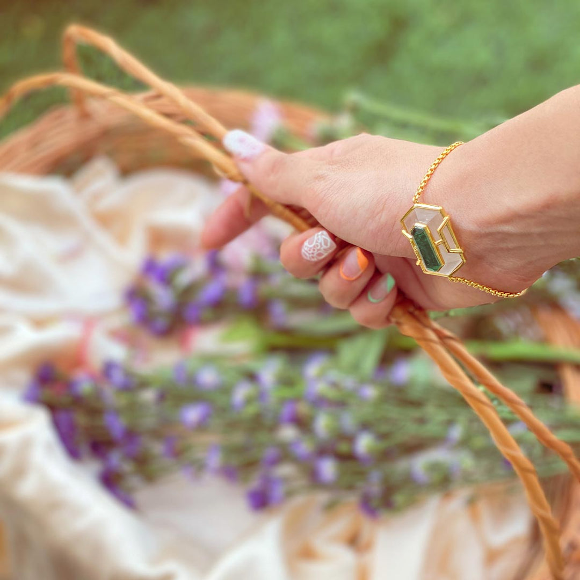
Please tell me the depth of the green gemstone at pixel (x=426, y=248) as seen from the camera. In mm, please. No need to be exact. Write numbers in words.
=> Three hundred thirty-eight millimetres.
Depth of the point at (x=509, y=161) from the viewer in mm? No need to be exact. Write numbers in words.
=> Three hundred twenty-two millimetres.
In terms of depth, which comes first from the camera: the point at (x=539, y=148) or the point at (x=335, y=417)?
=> The point at (x=539, y=148).
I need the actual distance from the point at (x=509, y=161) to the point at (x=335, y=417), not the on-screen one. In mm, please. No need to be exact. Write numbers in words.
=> Two hundred seven millimetres.
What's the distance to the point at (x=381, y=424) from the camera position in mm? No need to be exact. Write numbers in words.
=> Four hundred eighty-five millimetres.
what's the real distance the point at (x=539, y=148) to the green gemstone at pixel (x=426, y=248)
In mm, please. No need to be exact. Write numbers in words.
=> Fifty-five millimetres.
